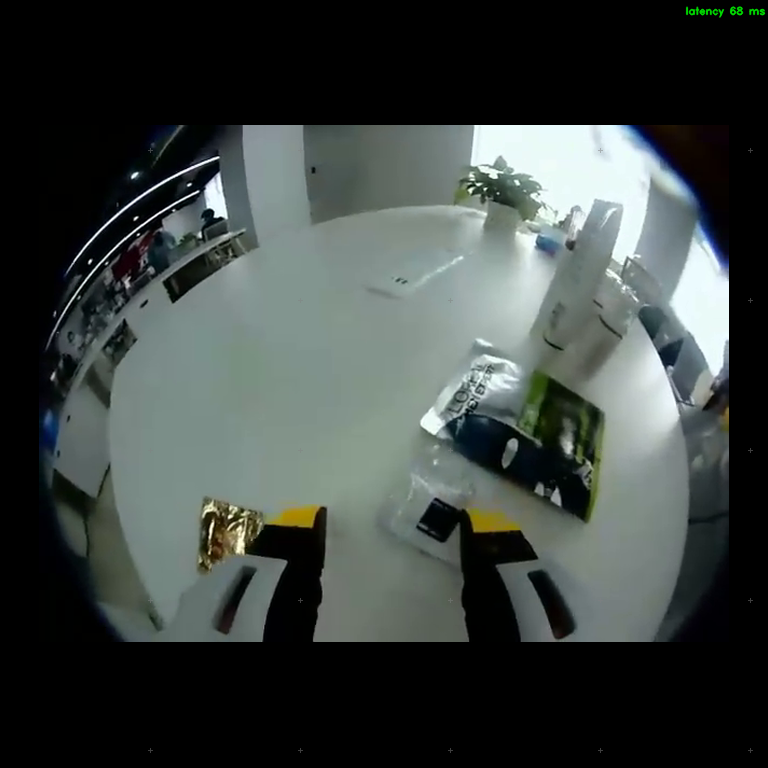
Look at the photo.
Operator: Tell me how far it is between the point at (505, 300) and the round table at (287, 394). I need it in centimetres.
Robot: about 29.6 cm
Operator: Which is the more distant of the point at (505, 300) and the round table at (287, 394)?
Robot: the point at (505, 300)
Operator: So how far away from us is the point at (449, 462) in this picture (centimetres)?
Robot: about 14.5 cm
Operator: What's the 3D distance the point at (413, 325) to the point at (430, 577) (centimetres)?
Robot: about 21.8 cm
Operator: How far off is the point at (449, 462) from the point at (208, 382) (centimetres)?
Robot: about 24.6 cm
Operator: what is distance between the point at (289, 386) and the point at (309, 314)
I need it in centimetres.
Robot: about 10.9 cm
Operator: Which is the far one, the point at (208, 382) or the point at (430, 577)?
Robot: the point at (208, 382)
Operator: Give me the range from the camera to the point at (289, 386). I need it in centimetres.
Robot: about 18.0 cm
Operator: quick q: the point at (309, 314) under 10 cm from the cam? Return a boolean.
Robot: false
